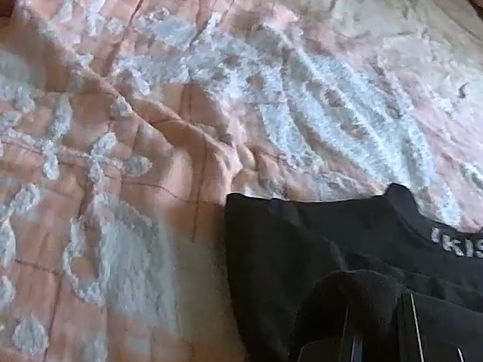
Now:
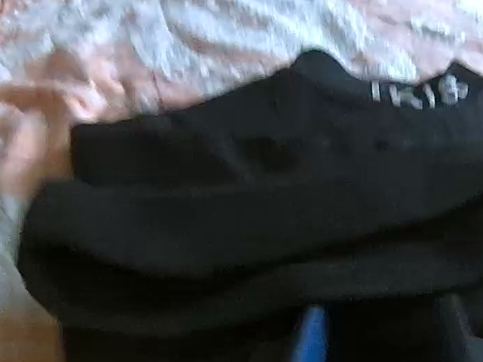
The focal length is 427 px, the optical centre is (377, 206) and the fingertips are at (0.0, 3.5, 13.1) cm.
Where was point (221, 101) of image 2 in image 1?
[330, 207]
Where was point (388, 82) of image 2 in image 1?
[443, 229]
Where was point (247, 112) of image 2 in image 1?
[352, 228]
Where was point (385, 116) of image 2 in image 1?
[436, 256]
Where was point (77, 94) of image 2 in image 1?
[223, 152]
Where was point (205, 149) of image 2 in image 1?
[328, 255]
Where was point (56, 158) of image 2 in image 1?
[204, 210]
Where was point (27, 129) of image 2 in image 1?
[177, 166]
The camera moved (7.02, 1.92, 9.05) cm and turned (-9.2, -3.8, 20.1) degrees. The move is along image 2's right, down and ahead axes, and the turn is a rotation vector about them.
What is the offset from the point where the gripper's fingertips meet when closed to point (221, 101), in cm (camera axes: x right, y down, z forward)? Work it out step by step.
In image 1: (330, 207)
Lens distortion: too large to triangulate
Depth ≈ 22.1 cm
Right of the camera ≈ -8.7 cm
Down from the camera ≈ -5.9 cm
Offset = (right, down, depth) − fingertips = (-8.7, -5.9, 22.1) − (0.0, 3.5, 13.1) = (-8.7, -9.4, 9.0) cm
Is that point where the fingertips would close? no
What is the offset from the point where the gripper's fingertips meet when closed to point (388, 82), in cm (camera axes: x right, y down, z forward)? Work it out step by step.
In image 1: (443, 229)
Lens distortion: small
Without the rotation = (443, 229) rotated by (9.2, 3.8, -20.1) degrees = (464, 132)
Disparity in x = 464 − 388 = 76 px
Pixels from centre = 464 − 377 = 87 px
Depth = (focal length × move right − pixels from centre × move ahead) / disparity = (427 × 7.02 − 87 × 9.05) / 76 = (2997.54 − 787.35) / 76 = 2210.19 / 76 = 29.1 cm
Right of the camera ≈ 0.8 cm
Down from the camera ≈ -8.8 cm
Offset = (right, down, depth) − fingertips = (0.8, -8.8, 29.1) − (0.0, 3.5, 13.1) = (0.8, -12.3, 16.0) cm
Is that point where the fingertips would close? no
